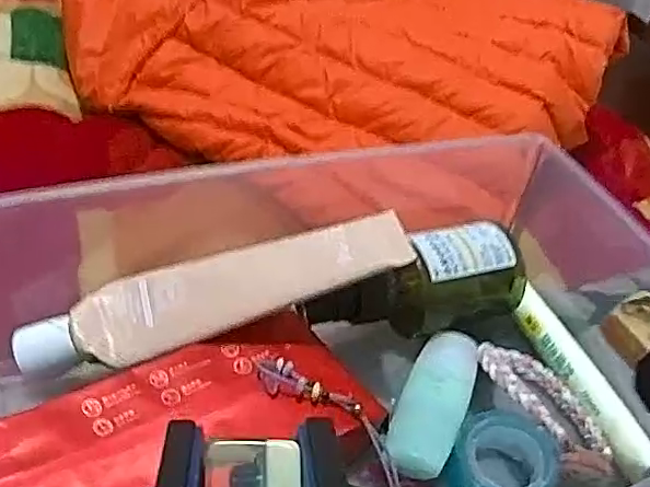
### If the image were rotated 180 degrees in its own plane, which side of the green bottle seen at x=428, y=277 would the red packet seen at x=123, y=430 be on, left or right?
Right.

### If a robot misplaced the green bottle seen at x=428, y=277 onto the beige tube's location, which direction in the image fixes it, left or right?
Right.

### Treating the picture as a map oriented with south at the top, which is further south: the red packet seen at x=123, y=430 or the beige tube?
The beige tube.

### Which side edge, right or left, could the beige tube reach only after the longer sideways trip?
Right.

